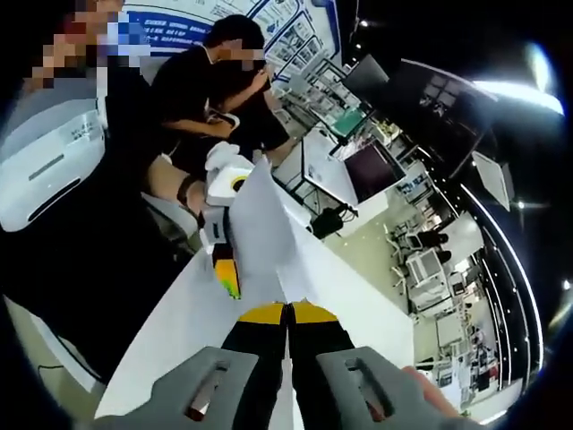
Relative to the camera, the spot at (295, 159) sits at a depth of 72.9 in.
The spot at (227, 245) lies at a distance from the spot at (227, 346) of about 6.5 in.
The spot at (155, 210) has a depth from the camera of 17.9 in.
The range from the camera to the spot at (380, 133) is 112.2 in.
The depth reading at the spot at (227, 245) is 8.7 in.
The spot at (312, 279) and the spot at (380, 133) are 128.5 in apart.
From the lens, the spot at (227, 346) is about 2.5 in away.
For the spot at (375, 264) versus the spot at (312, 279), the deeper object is the spot at (375, 264).
